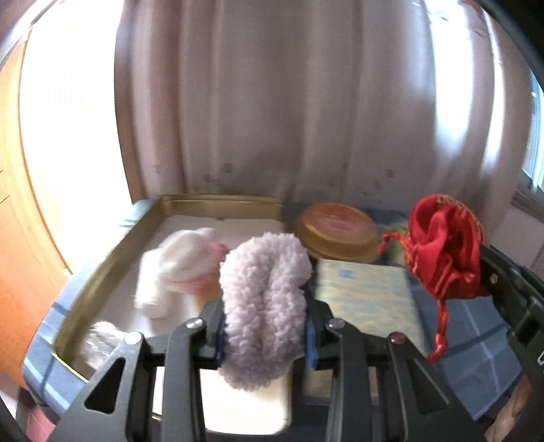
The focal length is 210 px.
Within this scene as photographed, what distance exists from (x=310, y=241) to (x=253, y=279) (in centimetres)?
14.7

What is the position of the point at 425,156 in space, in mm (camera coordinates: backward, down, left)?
(-298, -142, -302)

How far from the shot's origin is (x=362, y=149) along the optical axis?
1.040ft

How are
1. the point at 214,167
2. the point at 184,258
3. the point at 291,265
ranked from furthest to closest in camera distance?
the point at 214,167 > the point at 184,258 > the point at 291,265

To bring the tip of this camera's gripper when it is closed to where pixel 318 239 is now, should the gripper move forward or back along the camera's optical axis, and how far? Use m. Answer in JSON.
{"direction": "forward", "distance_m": 0.088}

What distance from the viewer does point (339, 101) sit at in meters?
0.264

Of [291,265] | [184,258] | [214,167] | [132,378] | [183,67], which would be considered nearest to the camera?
[132,378]

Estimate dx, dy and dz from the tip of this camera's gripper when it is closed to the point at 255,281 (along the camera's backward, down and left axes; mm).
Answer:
(45, -14, 5)

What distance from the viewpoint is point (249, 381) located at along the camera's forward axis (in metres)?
0.070

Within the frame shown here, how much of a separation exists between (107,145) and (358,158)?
0.572 metres

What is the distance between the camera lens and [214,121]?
0.279 m

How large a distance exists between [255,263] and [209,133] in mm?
283

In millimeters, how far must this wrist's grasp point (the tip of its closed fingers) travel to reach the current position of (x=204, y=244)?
59

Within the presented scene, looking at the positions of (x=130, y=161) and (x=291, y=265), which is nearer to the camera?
(x=291, y=265)

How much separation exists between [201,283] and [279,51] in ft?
1.046

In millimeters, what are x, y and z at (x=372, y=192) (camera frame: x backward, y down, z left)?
(-368, -75, -203)

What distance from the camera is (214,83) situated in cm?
23.5

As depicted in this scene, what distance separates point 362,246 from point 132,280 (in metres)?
0.272

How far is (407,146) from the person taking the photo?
0.295 meters

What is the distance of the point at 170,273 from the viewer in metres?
0.142

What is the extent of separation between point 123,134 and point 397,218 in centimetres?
59.4

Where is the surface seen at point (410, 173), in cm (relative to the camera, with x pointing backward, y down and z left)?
(-32.8, -11.0, -27.7)

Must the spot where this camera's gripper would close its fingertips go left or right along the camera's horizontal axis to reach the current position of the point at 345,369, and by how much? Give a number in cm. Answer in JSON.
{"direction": "right", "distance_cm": 2.5}

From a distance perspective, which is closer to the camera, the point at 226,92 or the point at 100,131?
the point at 226,92

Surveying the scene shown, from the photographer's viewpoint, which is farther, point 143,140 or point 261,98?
point 143,140

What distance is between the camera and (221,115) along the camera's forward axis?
0.895 ft

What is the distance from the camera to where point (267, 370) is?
73mm
